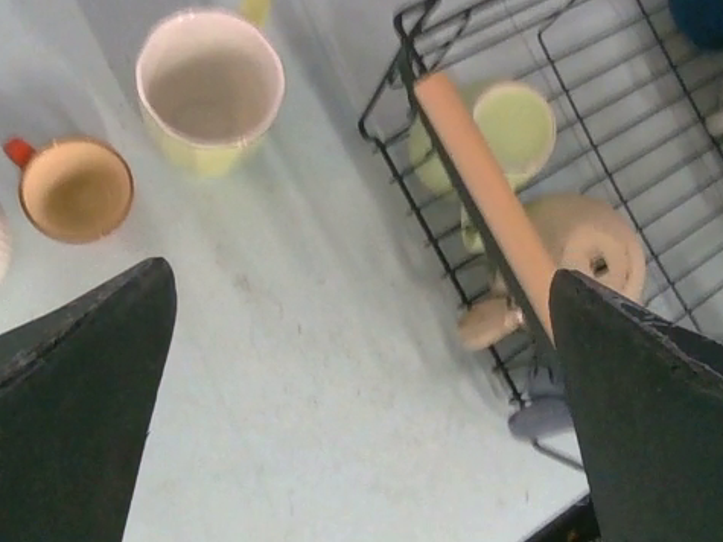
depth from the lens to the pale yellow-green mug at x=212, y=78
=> 17 inches
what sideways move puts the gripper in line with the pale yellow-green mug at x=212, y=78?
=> 4 inches left
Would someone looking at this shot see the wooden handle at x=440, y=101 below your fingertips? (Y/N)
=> N
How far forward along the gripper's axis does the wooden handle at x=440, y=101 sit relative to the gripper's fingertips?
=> 6 inches
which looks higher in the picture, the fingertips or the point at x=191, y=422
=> the fingertips
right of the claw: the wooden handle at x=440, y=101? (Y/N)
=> Y
